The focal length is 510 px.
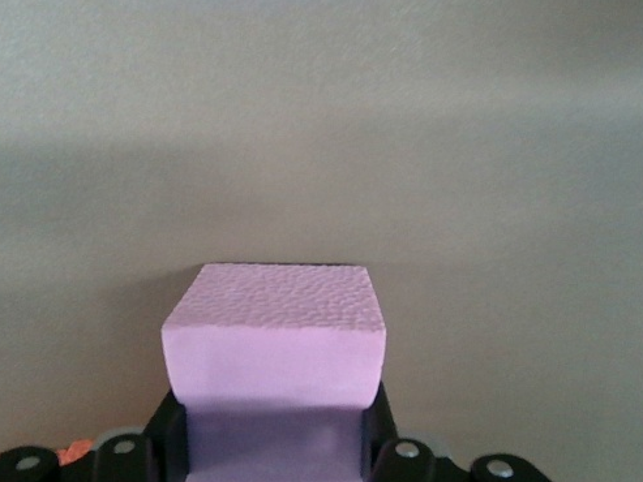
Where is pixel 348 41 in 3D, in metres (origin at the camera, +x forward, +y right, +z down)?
(0.173, 0.009, -0.069)

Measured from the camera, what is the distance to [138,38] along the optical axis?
16.5 centimetres

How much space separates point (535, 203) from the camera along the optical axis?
19.8 centimetres

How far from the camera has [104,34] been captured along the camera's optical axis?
6.42 inches

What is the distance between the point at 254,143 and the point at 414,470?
0.385 feet

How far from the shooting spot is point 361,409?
0.452 ft

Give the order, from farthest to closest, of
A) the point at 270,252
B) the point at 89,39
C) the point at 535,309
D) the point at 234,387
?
the point at 535,309 > the point at 270,252 > the point at 89,39 > the point at 234,387

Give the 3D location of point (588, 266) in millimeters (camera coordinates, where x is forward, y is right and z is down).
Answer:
(209, 110, 10)

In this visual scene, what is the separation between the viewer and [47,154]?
0.171m

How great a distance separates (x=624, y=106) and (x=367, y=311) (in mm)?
133

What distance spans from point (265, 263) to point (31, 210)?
85mm

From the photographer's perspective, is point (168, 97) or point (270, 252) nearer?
point (168, 97)

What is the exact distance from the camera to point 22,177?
0.173 m

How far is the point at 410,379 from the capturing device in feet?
0.703

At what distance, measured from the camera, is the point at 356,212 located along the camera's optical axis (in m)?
0.191

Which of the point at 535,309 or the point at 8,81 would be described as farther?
the point at 535,309

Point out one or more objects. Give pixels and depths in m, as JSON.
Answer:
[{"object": "pink block", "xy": [277, 335], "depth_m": 0.131}]

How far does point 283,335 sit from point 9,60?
0.129 m
